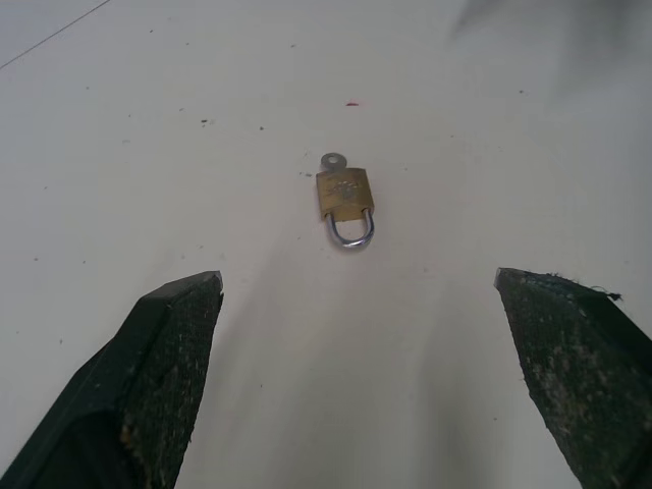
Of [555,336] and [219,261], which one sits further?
[219,261]

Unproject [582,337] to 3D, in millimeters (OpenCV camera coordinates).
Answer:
(46, 16, 70)

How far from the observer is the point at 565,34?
24.8 cm

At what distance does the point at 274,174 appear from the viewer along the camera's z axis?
0.20 metres

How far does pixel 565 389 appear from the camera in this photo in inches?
2.95

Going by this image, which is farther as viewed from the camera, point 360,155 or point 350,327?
point 360,155

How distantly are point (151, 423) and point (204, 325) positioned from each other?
0.097ft

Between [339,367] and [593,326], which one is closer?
[593,326]

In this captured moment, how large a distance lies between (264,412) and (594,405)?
0.10 metres

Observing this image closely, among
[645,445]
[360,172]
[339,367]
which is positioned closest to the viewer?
[645,445]

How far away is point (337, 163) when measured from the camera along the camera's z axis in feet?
0.65

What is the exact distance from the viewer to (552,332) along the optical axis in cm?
7.9

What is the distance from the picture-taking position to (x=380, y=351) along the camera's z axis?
0.15 metres

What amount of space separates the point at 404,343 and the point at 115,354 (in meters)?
0.11

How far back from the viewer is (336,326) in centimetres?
15.3

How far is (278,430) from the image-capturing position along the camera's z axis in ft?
0.43

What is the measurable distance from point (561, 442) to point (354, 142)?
0.16 metres

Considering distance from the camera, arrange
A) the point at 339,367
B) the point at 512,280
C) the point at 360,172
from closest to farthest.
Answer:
the point at 512,280, the point at 339,367, the point at 360,172

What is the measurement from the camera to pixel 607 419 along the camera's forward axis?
0.213ft

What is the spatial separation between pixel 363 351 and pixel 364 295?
0.89 inches

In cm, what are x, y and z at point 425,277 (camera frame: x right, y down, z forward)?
(4.0, 1.3, 16.1)

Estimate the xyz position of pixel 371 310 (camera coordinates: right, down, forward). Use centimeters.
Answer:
(1.8, 2.5, 15.6)

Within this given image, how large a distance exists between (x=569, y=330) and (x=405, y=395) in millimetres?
75
